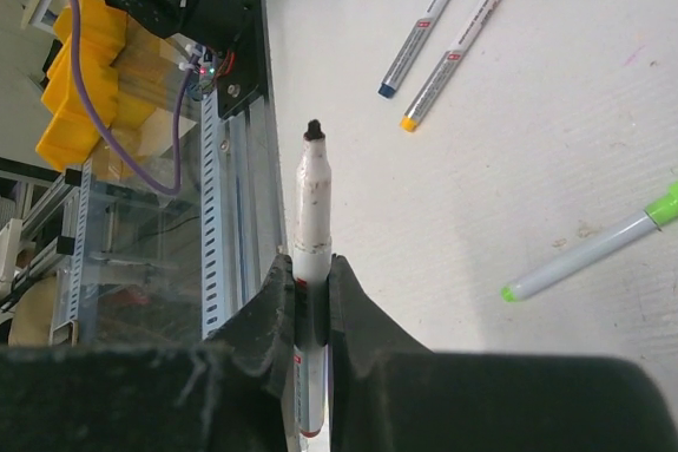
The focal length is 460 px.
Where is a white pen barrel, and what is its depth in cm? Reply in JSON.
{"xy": [638, 224], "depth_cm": 19.3}
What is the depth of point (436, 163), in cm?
27.8
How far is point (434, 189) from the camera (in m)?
0.28
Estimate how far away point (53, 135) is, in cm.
71.0
